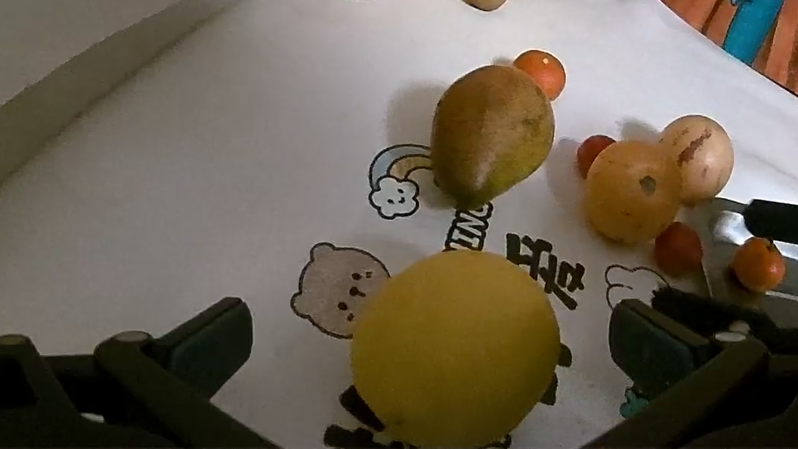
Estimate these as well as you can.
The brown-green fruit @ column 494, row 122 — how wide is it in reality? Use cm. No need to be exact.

6

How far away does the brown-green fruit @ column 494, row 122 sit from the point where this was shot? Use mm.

216

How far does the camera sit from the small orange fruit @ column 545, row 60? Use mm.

311

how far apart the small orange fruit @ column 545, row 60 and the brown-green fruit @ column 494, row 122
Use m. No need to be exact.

0.11

